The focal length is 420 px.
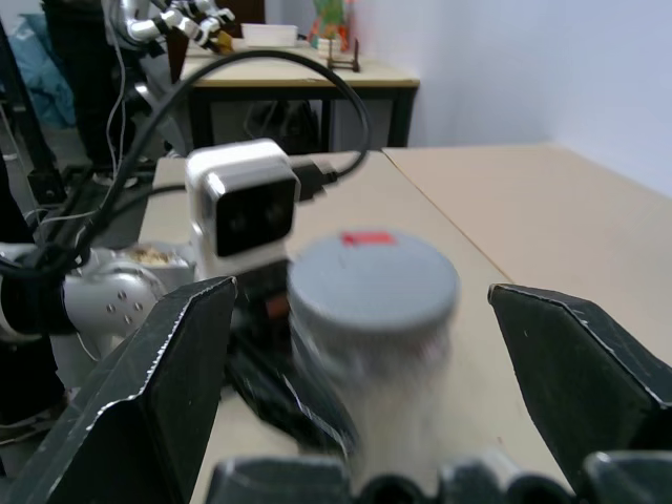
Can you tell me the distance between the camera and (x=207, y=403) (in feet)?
0.262

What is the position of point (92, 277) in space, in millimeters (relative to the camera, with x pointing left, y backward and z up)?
(150, -259, -16)

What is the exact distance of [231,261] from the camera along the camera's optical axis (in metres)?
0.200

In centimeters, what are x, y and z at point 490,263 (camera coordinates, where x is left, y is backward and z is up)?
(-17.9, -46.5, -1.3)

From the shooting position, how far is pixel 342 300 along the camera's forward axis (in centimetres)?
11.7

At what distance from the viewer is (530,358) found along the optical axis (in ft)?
0.283

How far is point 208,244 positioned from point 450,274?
0.113m

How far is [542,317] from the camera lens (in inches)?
3.23

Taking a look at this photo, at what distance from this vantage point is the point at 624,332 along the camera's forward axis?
0.225 feet

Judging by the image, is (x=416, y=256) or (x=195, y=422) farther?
(x=416, y=256)

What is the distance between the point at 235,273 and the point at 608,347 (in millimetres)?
170

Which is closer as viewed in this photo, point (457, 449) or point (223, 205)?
point (223, 205)

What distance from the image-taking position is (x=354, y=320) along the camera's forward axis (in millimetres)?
111

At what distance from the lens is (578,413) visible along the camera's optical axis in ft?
0.235

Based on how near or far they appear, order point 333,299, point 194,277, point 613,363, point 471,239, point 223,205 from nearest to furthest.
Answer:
point 613,363, point 333,299, point 223,205, point 194,277, point 471,239

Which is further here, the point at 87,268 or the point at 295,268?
the point at 87,268

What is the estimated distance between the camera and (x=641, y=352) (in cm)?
6.4

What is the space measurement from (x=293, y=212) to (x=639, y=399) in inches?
6.45

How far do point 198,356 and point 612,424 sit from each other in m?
0.069

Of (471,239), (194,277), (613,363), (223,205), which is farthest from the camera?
(471,239)

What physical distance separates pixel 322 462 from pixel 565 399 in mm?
49

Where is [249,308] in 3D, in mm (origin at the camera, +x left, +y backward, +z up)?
(40, -203, -28)
